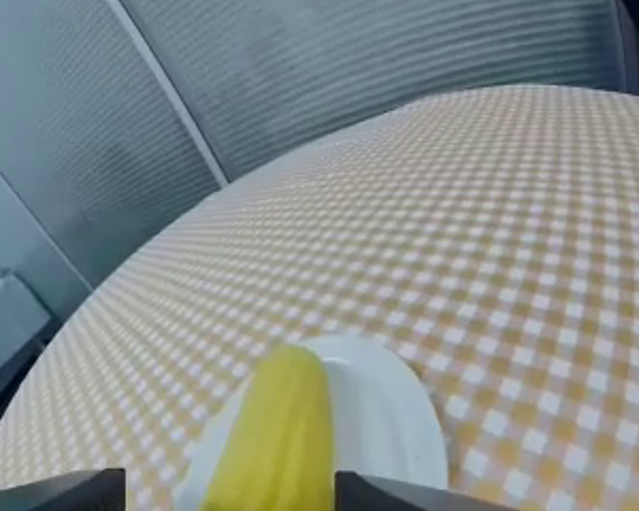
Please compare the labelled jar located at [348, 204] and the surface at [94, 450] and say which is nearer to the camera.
Labelled jar not visible
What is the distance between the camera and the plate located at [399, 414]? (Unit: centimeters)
13.8
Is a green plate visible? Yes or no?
No
